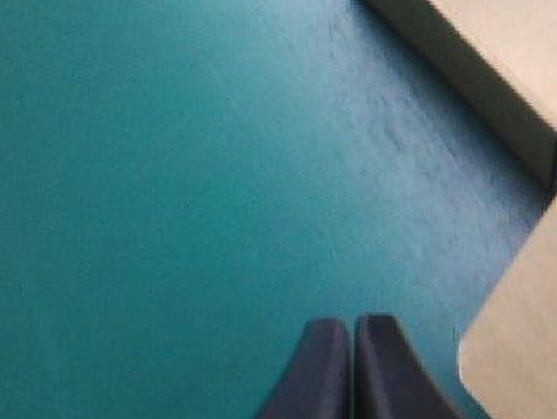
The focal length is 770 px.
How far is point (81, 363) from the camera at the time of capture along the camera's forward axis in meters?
0.441

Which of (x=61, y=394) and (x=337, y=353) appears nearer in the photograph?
(x=337, y=353)

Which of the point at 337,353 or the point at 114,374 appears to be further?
the point at 114,374

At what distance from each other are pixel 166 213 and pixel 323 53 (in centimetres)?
13.5

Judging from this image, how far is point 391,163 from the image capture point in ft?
1.408

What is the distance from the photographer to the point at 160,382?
42.3 centimetres

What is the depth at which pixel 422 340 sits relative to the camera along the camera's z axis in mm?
391

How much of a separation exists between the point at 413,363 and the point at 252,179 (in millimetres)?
357

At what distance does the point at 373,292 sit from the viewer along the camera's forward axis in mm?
407

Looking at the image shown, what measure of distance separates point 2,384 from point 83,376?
4.9 cm

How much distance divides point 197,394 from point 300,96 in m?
0.180

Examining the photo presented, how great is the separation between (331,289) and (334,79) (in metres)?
0.129

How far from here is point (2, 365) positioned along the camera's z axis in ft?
1.495

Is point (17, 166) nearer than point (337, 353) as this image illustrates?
No

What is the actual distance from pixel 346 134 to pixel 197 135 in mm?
93

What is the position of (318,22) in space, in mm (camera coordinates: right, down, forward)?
(25, -117, 475)

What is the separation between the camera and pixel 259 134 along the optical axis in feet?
1.507

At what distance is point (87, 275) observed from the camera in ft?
1.502

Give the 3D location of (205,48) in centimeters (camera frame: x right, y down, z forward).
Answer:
(-4.6, -10.3, 49.2)

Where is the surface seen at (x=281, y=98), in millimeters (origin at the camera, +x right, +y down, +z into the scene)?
(2, -67, 463)

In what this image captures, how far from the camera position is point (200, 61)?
490 millimetres
